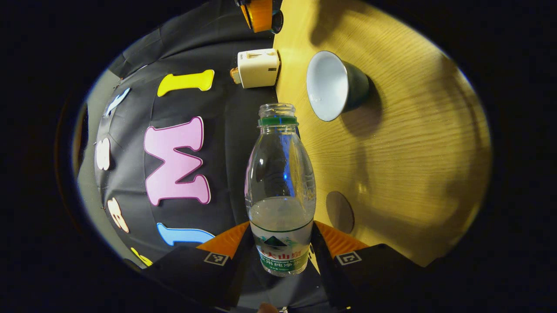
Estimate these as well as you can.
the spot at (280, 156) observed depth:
9.4 centimeters
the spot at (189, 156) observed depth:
41.5 centimeters
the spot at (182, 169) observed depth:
40.3 centimeters
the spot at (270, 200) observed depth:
9.6 centimeters
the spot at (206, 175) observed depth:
43.1 centimeters
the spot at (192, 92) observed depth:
42.9 centimeters
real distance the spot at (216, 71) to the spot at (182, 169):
47.6 centimeters
